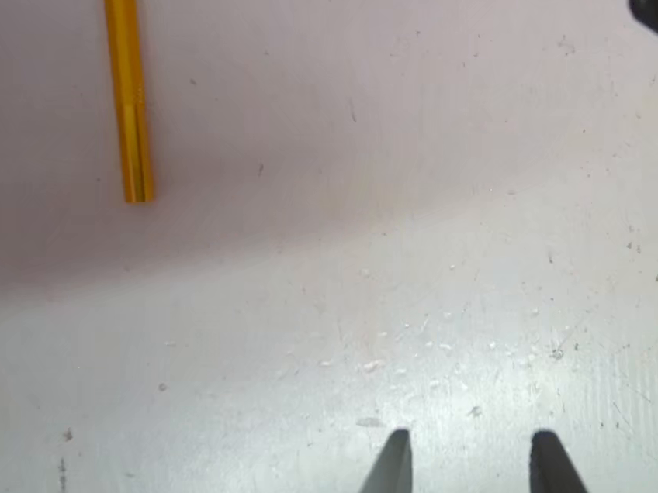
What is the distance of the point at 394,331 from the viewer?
187mm

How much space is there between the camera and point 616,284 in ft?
0.637

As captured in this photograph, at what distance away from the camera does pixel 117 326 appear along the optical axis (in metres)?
0.178

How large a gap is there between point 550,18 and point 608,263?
9.5cm

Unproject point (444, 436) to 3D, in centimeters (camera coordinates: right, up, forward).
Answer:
(4.3, -6.4, 19.5)

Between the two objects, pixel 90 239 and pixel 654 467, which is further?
pixel 654 467

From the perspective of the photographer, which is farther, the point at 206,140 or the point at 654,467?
the point at 654,467

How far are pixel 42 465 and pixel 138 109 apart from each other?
9.7cm

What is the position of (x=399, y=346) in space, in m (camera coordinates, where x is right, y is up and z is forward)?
(0.026, -0.032, 0.188)

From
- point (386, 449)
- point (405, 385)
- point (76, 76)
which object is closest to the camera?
point (386, 449)

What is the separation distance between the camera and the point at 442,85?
0.578 ft

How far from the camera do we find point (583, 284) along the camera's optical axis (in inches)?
7.58

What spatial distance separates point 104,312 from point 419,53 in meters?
0.121

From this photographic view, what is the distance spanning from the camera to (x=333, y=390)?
18.8 cm

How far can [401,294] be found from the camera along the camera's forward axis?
18.6cm

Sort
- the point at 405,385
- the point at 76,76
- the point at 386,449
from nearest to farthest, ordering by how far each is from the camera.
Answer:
the point at 386,449 < the point at 76,76 < the point at 405,385

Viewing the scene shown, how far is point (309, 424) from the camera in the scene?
188mm

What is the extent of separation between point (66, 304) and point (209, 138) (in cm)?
5.8

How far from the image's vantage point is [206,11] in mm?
167

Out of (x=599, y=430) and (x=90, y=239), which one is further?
(x=599, y=430)

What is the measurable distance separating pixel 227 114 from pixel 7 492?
114mm

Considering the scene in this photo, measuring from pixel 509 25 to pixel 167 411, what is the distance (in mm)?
164

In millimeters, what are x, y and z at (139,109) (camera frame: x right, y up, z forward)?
(-52, 38, 167)
